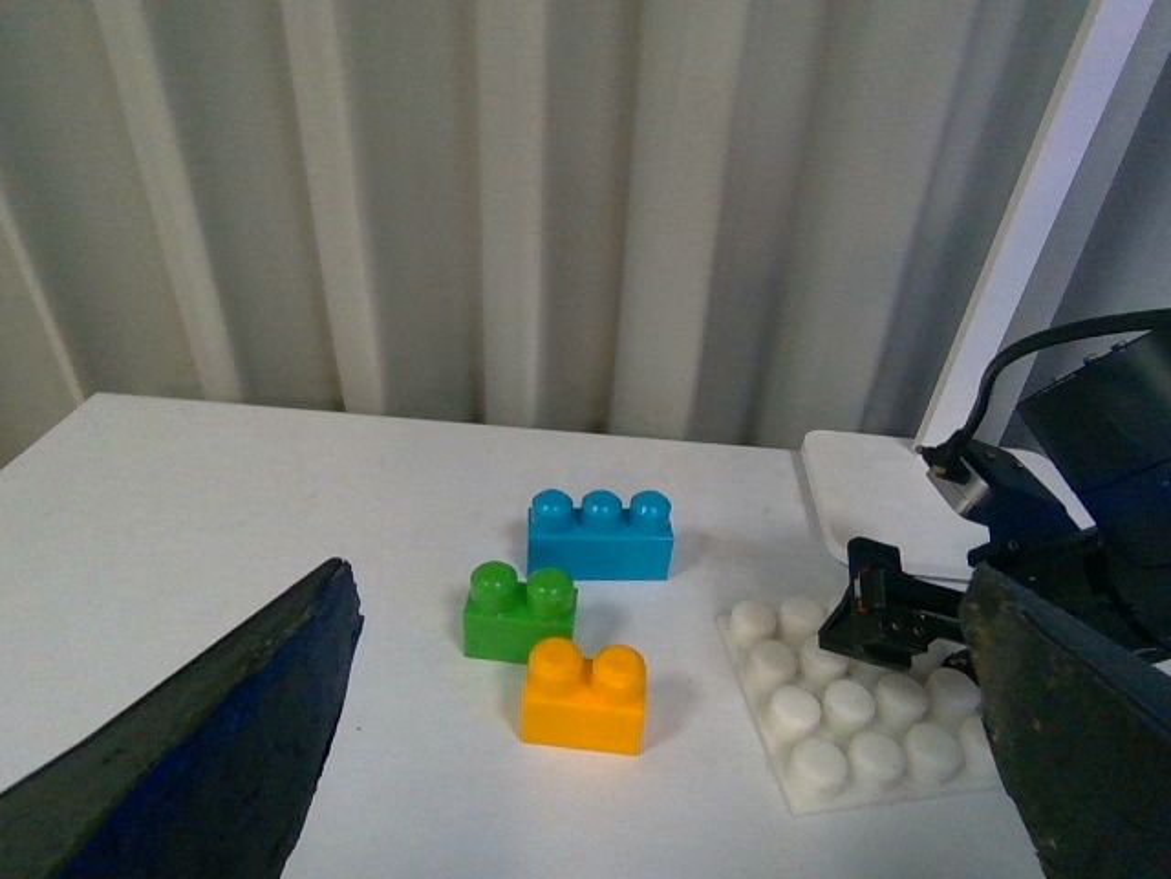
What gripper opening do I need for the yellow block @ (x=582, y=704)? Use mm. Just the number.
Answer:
61
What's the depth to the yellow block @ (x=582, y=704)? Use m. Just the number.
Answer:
0.370
